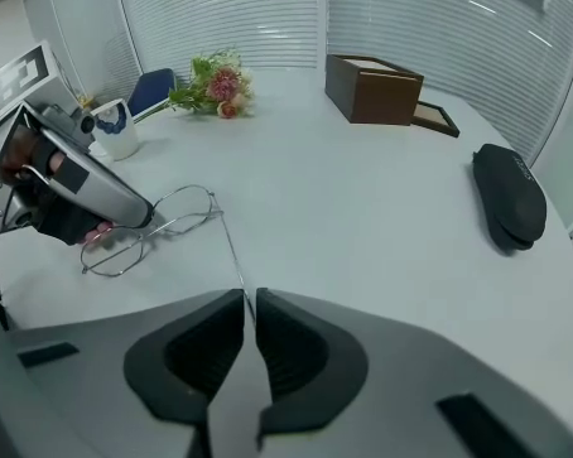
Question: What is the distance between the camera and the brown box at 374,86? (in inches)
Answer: About 9.9 inches.

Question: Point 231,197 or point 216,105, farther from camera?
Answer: Point 216,105.

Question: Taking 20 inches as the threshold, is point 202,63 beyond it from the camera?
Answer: No.

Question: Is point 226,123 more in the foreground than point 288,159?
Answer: No.

